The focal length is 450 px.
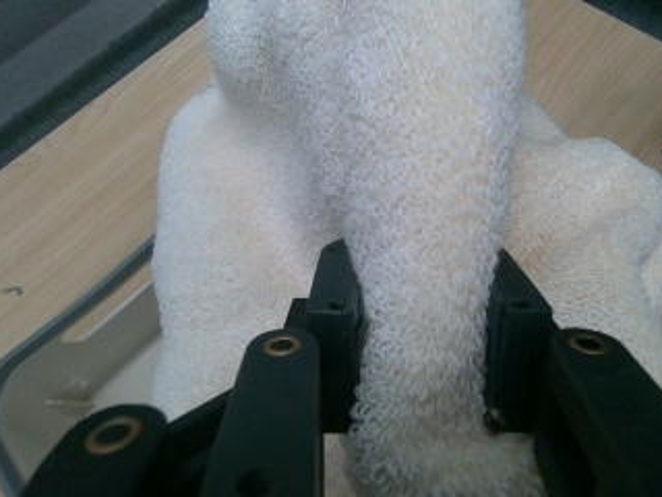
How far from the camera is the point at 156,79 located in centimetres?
47.8

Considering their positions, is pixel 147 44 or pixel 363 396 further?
pixel 147 44

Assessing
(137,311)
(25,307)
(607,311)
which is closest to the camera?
(607,311)

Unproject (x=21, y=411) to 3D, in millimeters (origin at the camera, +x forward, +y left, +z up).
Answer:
(297, 195, -103)

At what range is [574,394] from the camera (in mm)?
60

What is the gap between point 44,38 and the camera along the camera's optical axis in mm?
1433

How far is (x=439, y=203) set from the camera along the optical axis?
0.079 meters

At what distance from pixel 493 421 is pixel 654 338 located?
0.126ft

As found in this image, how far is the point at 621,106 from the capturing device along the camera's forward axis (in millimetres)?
398

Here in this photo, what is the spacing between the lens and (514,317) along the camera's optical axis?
73 millimetres

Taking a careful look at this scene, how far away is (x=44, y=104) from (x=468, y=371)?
1.569 metres

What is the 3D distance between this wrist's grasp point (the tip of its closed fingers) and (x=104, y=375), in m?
0.317

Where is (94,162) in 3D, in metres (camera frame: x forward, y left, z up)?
(0.448, 0.227, 0.083)

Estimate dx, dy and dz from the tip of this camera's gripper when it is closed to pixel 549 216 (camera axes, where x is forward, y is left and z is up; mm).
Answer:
(1, -39, 16)

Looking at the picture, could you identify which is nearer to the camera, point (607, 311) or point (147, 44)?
point (607, 311)

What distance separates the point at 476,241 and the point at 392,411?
34 millimetres

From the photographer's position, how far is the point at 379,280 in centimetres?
8.3

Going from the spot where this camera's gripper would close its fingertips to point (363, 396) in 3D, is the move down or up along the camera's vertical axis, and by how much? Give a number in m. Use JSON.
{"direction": "down", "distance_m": 0.019}

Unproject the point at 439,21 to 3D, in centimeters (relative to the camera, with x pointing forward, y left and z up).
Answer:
(7.6, -1.9, 3.9)

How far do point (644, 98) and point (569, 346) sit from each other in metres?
0.446

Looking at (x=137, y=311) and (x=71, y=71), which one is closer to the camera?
(x=137, y=311)

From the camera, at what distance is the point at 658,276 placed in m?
0.113

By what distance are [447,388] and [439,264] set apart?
0.88 inches

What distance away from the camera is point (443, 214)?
8.0 cm

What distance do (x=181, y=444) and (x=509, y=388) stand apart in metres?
0.055

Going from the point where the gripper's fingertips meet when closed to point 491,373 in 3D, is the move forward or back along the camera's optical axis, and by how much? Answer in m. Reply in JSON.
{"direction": "back", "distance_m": 0.032}

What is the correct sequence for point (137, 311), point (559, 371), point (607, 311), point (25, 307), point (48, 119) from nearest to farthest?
point (559, 371)
point (607, 311)
point (137, 311)
point (25, 307)
point (48, 119)
